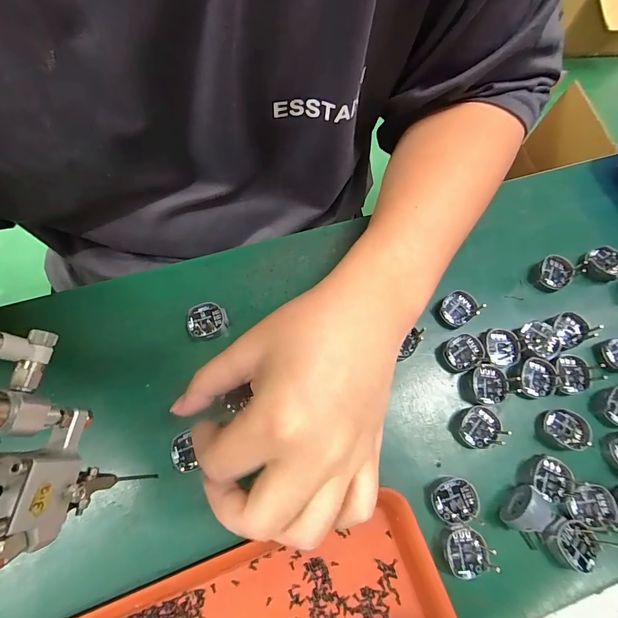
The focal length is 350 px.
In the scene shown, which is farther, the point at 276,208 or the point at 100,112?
the point at 276,208

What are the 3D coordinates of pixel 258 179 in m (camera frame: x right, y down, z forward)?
(-0.039, -0.099, 0.268)

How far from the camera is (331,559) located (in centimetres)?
21.3

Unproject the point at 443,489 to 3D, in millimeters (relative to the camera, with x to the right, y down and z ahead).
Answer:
(85, 114, 222)

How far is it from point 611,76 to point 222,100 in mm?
2716

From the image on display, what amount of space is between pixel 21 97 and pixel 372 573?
324 mm

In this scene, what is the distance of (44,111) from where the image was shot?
184 millimetres

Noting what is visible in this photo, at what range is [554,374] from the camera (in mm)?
252

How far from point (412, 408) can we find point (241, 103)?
22.9 cm

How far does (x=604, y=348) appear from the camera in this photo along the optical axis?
270 millimetres

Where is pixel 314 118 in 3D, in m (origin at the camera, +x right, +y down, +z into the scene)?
(0.003, -0.125, 0.231)

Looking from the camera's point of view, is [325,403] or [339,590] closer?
[325,403]

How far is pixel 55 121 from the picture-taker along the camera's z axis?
0.190 metres

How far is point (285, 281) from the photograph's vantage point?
10.95 inches

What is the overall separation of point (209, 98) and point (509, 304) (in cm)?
26.0

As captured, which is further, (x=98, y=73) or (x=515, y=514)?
(x=515, y=514)

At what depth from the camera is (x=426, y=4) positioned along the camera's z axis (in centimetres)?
20.0

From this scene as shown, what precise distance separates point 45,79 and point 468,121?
254 mm

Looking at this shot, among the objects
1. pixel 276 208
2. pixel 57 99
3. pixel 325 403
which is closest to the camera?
pixel 325 403

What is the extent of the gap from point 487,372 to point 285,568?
185 mm

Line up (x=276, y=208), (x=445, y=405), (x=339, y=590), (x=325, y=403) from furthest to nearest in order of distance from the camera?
(x=276, y=208)
(x=445, y=405)
(x=339, y=590)
(x=325, y=403)

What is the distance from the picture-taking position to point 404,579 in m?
0.212

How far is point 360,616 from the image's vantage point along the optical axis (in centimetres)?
20.4
